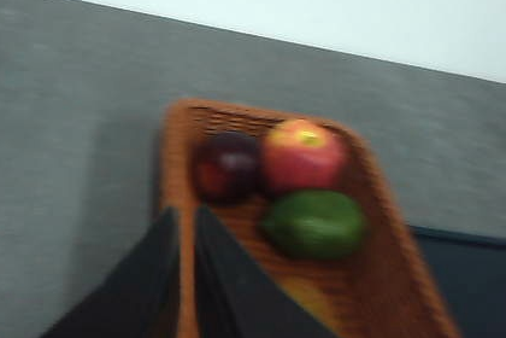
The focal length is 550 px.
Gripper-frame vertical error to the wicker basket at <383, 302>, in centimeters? 21.6 down
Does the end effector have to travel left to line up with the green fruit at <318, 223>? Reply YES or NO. NO
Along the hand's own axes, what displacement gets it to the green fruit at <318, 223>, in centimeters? 10.0 right, 17.3 down and 25.6 forward
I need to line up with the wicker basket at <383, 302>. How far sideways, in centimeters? 14.3 right
